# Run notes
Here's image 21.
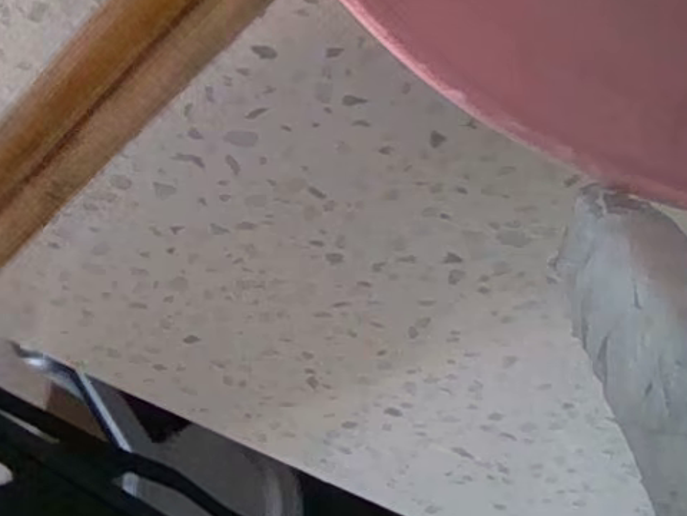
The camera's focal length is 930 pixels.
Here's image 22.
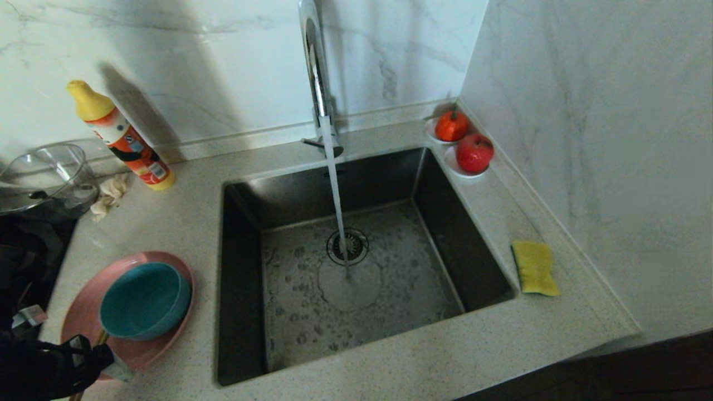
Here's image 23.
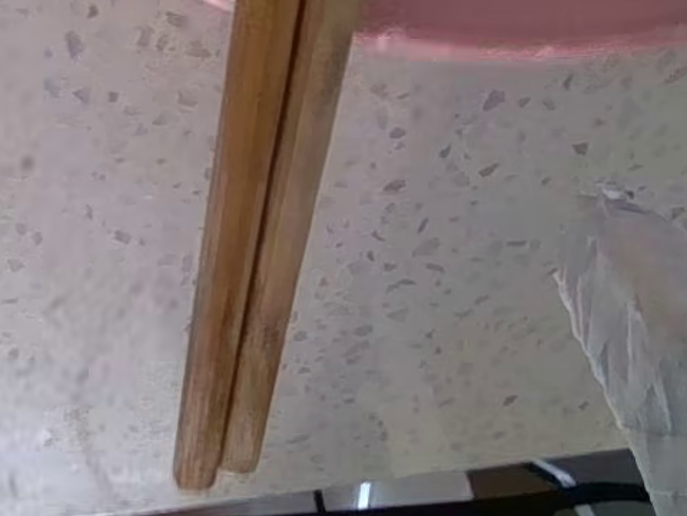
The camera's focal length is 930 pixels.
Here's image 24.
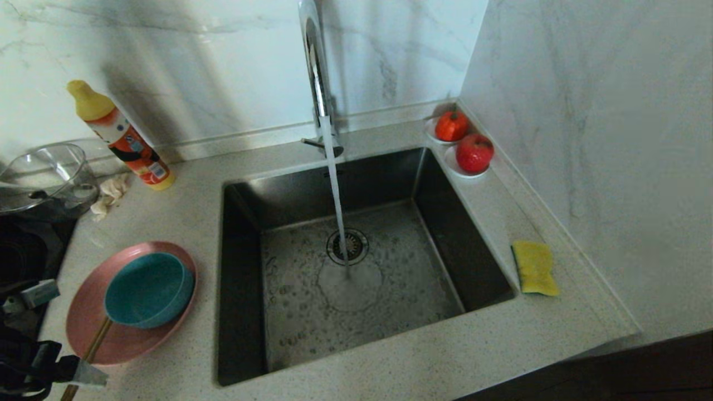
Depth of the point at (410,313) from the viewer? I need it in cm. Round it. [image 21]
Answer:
In camera coordinates, the point at (410,313) has a depth of 21 centimeters.
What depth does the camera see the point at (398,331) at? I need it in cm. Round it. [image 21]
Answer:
Along the camera's viewing axis, the point at (398,331) is 21 centimeters out.
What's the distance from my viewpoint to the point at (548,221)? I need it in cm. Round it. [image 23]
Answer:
The camera sees the point at (548,221) at a depth of 20 centimeters.
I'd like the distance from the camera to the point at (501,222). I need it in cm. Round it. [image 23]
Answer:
From where the picture was taken, the point at (501,222) is about 20 centimeters away.
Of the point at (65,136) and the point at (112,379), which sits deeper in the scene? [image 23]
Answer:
Between the point at (65,136) and the point at (112,379), the object deeper in the scene is the point at (112,379).
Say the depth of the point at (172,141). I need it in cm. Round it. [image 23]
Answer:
The distance from the camera to the point at (172,141) is 16 centimeters.
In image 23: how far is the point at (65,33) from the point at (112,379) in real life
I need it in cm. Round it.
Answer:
The point at (112,379) and the point at (65,33) are 9 centimeters apart.
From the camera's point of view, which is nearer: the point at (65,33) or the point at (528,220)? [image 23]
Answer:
When the point at (65,33) and the point at (528,220) are compared by distance to the camera, the closer is the point at (65,33).
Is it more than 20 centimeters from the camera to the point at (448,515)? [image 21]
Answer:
Yes.
